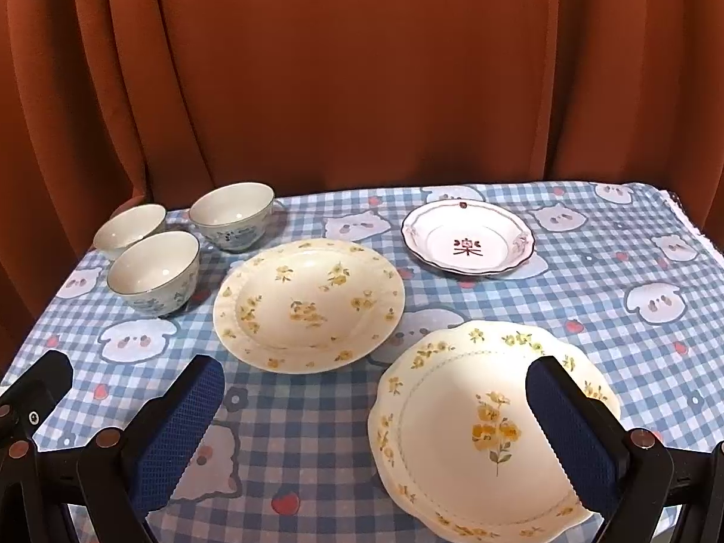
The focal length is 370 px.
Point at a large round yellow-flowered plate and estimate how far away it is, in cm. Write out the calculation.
Location: (308, 305)
Edges: (214, 325), (403, 287)
Apparent size = sqrt((403 - 214)^2 + (325 - 287)^2) = 193 px
True size: about 20.2 cm
Depth = focal length * true size / apparent size = 370 * 20.2 / 193 = 38.7 cm
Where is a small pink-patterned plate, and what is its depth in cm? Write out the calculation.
Location: (458, 235)
Edges: (402, 231), (534, 243)
Apparent size = sqrt((534 - 402)^2 + (243 - 231)^2) = 133 px
True size: about 17.5 cm
Depth = focal length * true size / apparent size = 370 * 17.5 / 133 = 48.7 cm
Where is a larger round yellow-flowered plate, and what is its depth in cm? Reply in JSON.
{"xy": [464, 456], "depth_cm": 25.6}
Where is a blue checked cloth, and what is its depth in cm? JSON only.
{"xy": [279, 518], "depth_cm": 22.3}
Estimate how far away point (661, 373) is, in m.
0.30
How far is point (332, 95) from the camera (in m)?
0.53
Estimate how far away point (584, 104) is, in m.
0.54
